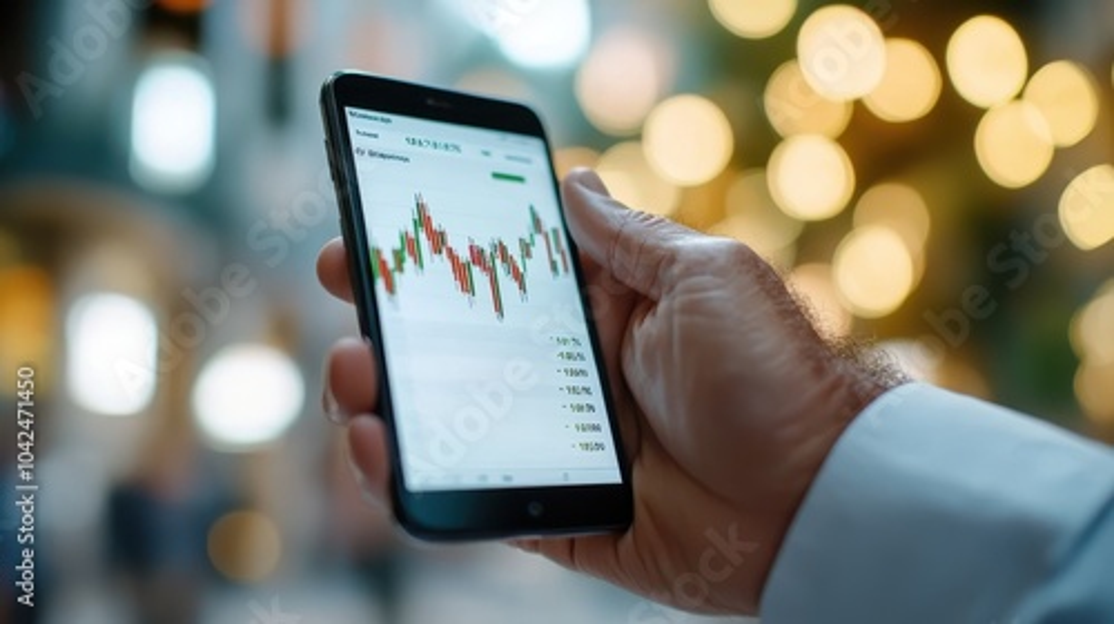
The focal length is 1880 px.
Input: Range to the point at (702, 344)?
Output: About 54.3 cm.
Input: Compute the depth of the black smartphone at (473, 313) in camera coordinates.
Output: 55.0 cm.
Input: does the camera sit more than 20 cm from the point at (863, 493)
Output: Yep
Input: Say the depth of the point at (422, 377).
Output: 52.8 cm from the camera.
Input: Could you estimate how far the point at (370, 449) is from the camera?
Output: The camera is 50.7 cm from the point at (370, 449).
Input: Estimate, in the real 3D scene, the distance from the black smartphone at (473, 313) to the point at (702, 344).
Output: 6.7 cm
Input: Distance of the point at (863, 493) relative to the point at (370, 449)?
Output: Looks like 13.3 cm.
